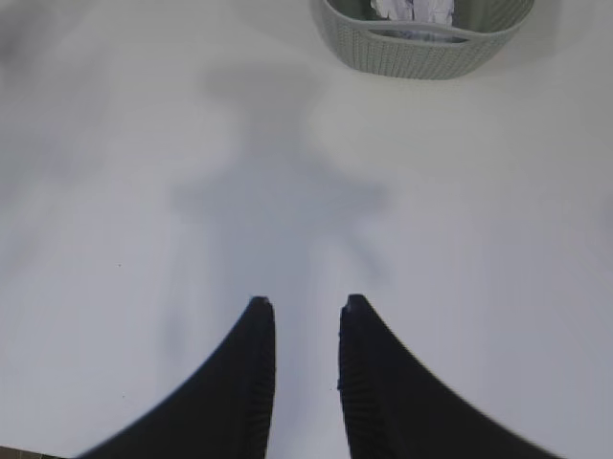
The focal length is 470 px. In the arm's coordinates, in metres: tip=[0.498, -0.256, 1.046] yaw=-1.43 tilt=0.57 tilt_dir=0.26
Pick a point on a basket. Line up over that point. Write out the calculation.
Basket: at (431, 47)
Where the gripper would land: (321, 286)
Offset right in the picture ≈ 0.078 m
Offset up in the picture ≈ 0.164 m
Picture right, in the arm's axes = (cos(yaw), sin(yaw)) = (cos(-1.43), sin(-1.43)) = (0.140, -0.990)
Picture up, in the arm's axes = (-sin(yaw), cos(yaw)) = (0.990, 0.140)
Move = offset right × picture right + offset up × picture up = 0.078 × (0.140, -0.990) + 0.164 × (0.990, 0.140) = (0.173, -0.054) m
Target = tip + move = (0.498, -0.256) + (0.173, -0.054) = (0.671, -0.310) m
Length of the move = √(0.173² + (-0.054)²) = 0.181 m
Lined up before the move (within 0.02 m)? 0.181 ≥ 0.02, so no
